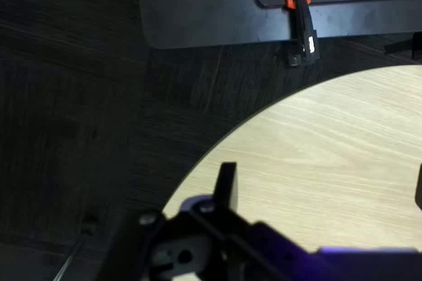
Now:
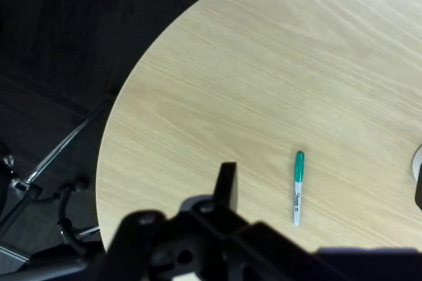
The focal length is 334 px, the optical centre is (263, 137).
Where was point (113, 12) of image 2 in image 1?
[74, 140]
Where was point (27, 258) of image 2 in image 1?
out of view
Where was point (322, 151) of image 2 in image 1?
hidden
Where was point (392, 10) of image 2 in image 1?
[380, 126]
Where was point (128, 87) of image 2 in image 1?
hidden
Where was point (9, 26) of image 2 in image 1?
out of view
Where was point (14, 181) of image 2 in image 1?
out of view
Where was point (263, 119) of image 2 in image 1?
hidden
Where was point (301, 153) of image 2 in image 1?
hidden
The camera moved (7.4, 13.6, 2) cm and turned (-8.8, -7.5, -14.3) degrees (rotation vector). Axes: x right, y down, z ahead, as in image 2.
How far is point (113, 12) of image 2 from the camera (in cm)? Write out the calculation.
Same point in image 1: (74, 140)
Lens distortion: small
Corrected for the turn = (74, 140) rotated by (8.8, 7.5, 14.3) degrees = (136, 50)
Disparity in y = 50 − 12 = 38 px
Pixels from centre = 50 − 137 = -87 px
Depth = (focal length × move down − pixels from centre × move ahead) ÷ disparity = (334 × 13.6 − (-87) × 2) ÷ 38 = (4542.4 − (-174)) ÷ 38 = 4716.4 ÷ 38 = 124.1 cm
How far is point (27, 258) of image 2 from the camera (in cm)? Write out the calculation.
Same point in image 1: out of view, so can't triangulate
Depth by eye ≈ 157.4 cm
